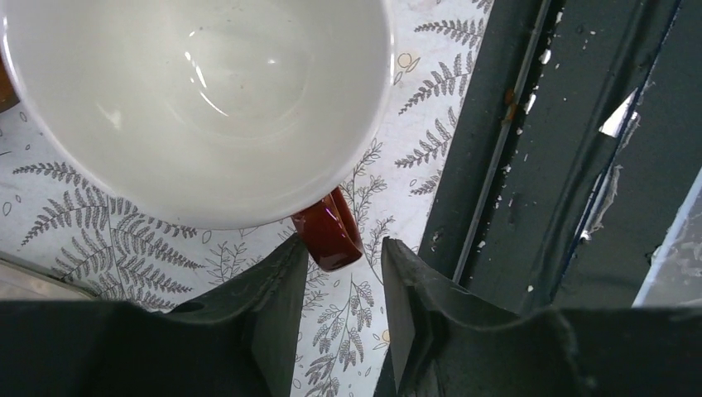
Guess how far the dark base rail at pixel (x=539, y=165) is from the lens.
~8 inches.
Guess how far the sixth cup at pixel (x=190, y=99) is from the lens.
~6 inches.
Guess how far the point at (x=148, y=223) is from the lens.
~8 inches.
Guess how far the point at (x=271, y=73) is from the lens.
~7 inches.
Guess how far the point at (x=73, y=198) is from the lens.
~8 inches.
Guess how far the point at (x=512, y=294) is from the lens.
~9 inches.
